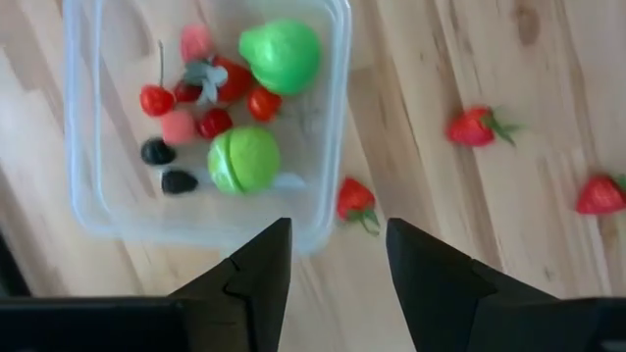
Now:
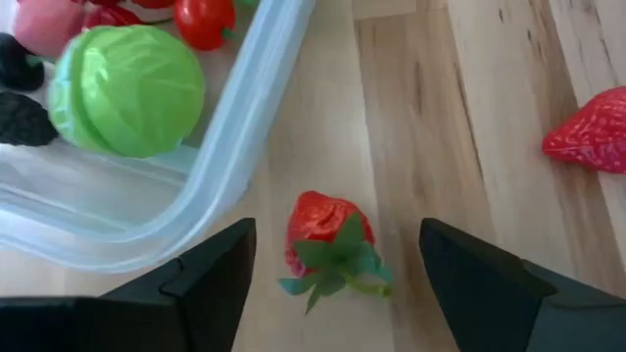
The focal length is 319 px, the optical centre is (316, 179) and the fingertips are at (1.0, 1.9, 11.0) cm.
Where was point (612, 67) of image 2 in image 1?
[479, 80]
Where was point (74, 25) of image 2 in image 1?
[195, 127]
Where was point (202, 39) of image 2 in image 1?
[265, 115]
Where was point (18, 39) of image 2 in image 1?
[166, 140]
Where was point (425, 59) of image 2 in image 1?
[384, 92]
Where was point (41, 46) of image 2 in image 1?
[180, 141]
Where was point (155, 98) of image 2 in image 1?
[264, 161]
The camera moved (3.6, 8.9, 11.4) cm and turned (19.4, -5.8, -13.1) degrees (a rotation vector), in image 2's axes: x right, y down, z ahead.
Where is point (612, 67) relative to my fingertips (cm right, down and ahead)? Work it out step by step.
Same point in image 1: (479, 80)
Lens distortion: small
With the camera's turn undone = (479, 80) rotated by (-19.4, 5.8, 13.1) degrees = (524, 232)
Disparity in y = 232 - 67 = 165 px
Pixels from centre = 232 - 179 = 53 px
Depth = (focal length · move down - pixels from centre · move ahead) / disparity = (319 · 8.9 - 53 · 11.4) / 165 = (2839.1 - 604.2) / 165 = 2234.9 / 165 = 13.5 cm
Right of the camera ≈ 12.7 cm
Down from the camera ≈ -4.9 cm
From the fingertips = (right, down, depth) - fingertips = (12.7, -4.9, 13.5) - (1.0, 1.9, 11.0) = (11.7, -6.8, 2.5) cm
Would the fingertips close on that exact spot? no
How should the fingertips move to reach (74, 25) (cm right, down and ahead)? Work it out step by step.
Same point in image 1: (195, 127)
Lens distortion: small
With the camera's turn undone = (195, 127) rotated by (-19.4, 5.8, 13.1) degrees = (234, 214)
Disparity in y = 214 - 25 = 189 px
Pixels from centre = 214 - 179 = 35 px
Depth = (focal length · move down - pixels from centre · move ahead) / disparity = (319 · 8.9 - 35 · 11.4) / 189 = (2839.1 - 399) / 189 = 2440.1 / 189 = 12.9 cm
Right of the camera ≈ -10.0 cm
Down from the camera ≈ -6.4 cm
From the fingertips = (right, down, depth) - fingertips = (-10.0, -6.4, 12.9) - (1.0, 1.9, 11.0) = (-11.0, -8.3, 1.9) cm
Would the fingertips close on that exact spot? no
